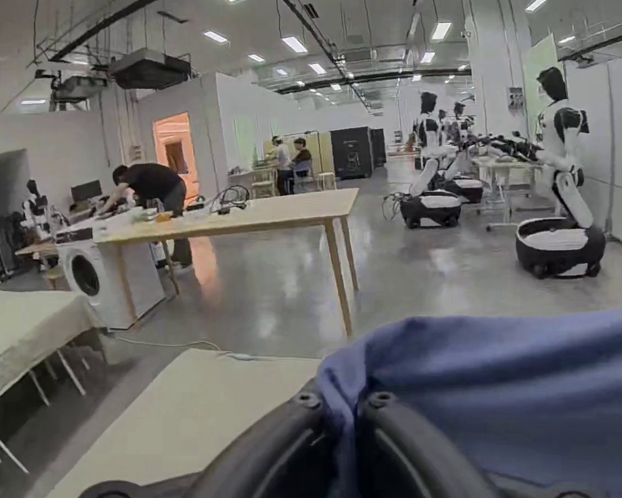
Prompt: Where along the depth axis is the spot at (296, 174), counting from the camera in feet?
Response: Looks like 20.4 ft.

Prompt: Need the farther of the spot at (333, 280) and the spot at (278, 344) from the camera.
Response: I'd go with the spot at (333, 280).

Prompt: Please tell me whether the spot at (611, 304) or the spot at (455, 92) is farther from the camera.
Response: The spot at (455, 92) is deeper.

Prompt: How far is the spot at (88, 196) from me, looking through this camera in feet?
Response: 18.7 ft.

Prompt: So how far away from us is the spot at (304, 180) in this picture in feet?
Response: About 21.1 ft.

